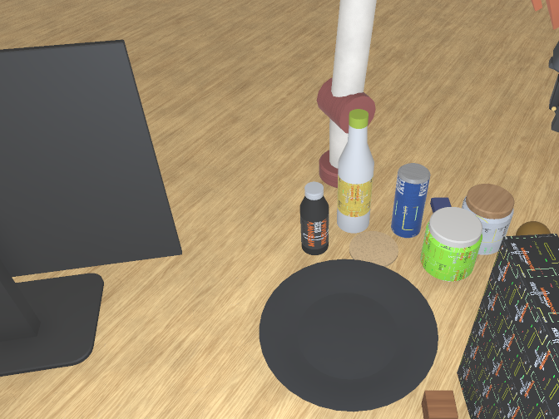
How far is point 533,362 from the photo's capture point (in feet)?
1.52

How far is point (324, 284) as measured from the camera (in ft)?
2.70

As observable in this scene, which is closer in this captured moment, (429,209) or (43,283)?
(43,283)

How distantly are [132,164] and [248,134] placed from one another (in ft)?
1.83

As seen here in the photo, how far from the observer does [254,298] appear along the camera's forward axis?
826 mm

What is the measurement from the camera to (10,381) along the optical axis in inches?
29.41

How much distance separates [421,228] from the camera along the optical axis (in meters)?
0.92

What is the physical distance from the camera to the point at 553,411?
0.43m

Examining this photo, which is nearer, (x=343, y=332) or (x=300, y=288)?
(x=343, y=332)

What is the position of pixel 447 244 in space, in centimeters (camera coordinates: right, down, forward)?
(25.7, 5.3, 77.0)

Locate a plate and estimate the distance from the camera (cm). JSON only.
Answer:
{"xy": [348, 335], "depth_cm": 75.8}

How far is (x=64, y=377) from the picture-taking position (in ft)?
2.44

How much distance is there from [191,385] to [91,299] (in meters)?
0.23

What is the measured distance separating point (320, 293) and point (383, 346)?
5.20 inches

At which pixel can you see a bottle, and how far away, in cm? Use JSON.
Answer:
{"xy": [355, 176], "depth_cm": 83.0}

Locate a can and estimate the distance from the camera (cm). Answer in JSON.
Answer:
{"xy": [409, 199], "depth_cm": 83.5}

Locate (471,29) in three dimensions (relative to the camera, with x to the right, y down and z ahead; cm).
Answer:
(58.2, -54.8, 152.1)

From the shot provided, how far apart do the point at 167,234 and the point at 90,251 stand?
0.354 feet

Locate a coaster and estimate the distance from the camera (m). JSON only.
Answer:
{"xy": [373, 248], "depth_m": 0.883}

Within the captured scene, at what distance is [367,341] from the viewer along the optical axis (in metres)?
0.75
